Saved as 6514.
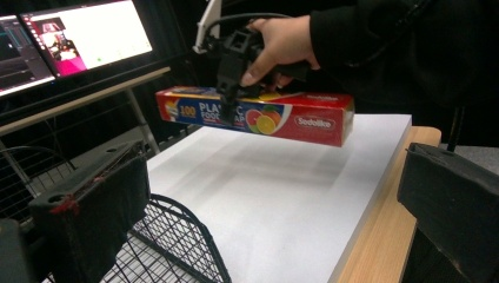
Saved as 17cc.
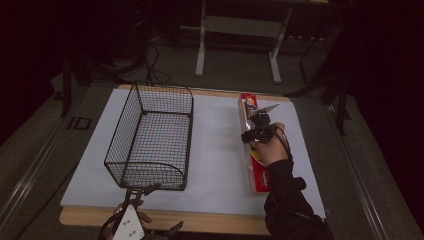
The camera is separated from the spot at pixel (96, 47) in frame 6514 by 1596 millimeters.
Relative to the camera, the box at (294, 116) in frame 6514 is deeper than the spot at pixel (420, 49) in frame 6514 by 77 millimeters.
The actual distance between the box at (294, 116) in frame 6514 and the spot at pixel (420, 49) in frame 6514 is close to 149 millimeters.
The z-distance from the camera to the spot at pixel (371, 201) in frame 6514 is 324 millimeters.
